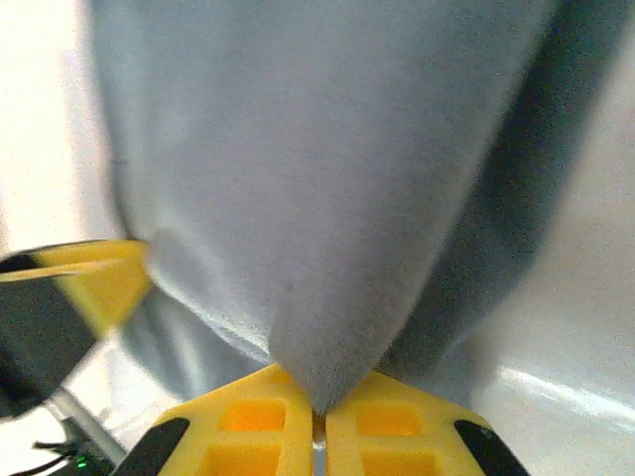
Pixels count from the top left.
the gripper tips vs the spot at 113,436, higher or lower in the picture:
higher
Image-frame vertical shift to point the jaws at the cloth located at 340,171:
up
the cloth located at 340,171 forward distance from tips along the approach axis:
0.039 metres
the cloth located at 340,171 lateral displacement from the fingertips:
right 0.005 metres
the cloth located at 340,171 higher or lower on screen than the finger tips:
higher
